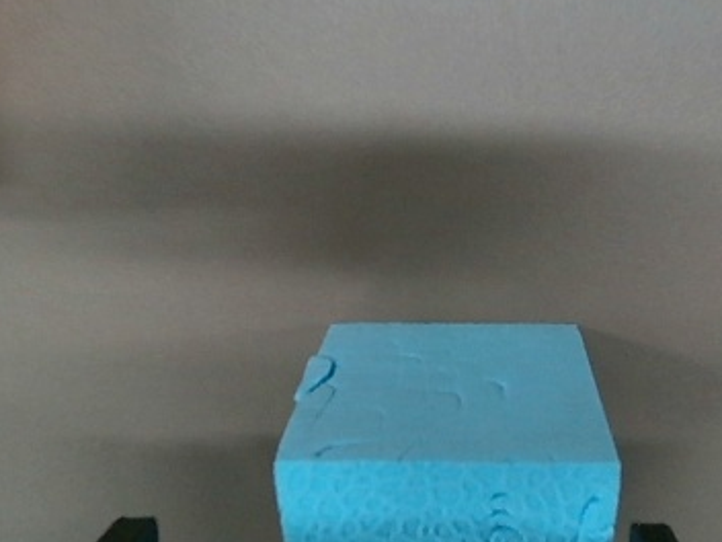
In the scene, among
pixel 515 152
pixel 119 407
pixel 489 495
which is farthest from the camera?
pixel 119 407

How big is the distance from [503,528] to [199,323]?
93 mm

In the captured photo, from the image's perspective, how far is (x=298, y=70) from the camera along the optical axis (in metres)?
0.17

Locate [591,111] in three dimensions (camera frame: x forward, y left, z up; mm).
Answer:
(169, -51, 35)

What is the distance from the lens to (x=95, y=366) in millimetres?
203

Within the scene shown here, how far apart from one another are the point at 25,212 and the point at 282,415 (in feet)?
0.25

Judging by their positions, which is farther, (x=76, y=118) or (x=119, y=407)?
(x=119, y=407)

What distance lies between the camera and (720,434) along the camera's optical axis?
191 mm

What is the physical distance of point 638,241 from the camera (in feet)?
0.58

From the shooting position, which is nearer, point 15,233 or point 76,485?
point 15,233

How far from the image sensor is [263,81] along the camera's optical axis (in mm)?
175

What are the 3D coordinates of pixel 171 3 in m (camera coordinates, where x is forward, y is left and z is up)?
(0.172, 0.040, 0.057)

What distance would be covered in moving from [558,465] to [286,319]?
8.3 centimetres

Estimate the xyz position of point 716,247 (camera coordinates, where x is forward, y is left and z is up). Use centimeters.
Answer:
(17.5, -8.2, 0.5)

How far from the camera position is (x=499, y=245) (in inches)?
7.14

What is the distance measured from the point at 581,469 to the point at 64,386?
133mm

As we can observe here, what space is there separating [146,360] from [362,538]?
86mm

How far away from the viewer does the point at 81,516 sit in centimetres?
21.8

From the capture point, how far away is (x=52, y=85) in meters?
0.18

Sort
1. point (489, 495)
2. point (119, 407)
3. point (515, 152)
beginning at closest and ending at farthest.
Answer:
1. point (489, 495)
2. point (515, 152)
3. point (119, 407)

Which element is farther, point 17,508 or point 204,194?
point 17,508

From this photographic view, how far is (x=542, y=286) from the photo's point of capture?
18.3 centimetres
